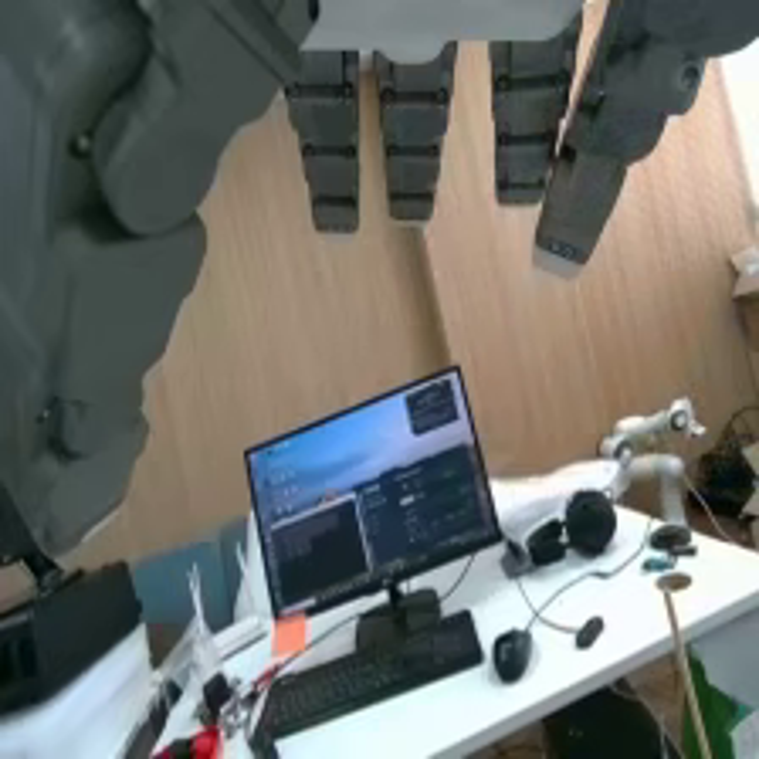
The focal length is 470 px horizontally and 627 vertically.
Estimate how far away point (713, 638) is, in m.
0.771
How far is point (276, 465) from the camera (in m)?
1.103
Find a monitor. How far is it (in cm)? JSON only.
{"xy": [371, 496], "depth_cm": 107.9}
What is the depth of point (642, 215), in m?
2.923
